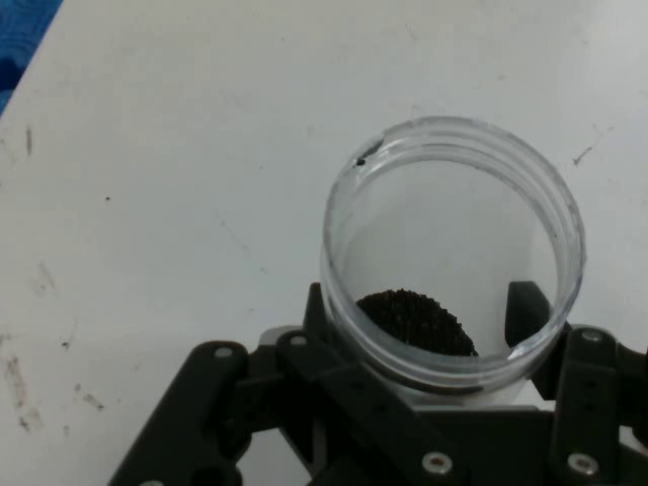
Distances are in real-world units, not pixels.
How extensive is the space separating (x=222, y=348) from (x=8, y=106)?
0.455 m

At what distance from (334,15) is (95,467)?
414 millimetres

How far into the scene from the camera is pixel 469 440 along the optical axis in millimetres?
109

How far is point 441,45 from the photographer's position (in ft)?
1.735

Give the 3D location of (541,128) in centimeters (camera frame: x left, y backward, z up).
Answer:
(-16.6, -47.4, 8.8)

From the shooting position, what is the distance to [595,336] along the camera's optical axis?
149 mm

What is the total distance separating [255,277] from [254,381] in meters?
0.277

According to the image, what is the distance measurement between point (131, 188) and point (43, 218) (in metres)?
0.064

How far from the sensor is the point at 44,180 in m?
0.463

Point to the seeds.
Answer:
(415, 322)

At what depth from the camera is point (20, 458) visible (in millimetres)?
352

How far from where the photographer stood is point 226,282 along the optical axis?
41.0 cm

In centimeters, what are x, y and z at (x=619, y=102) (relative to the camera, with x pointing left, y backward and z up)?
(-23.0, -48.4, 10.9)

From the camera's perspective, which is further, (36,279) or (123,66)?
(123,66)

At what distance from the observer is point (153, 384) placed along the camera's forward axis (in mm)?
373

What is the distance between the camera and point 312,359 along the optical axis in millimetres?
135

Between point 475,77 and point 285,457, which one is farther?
point 475,77
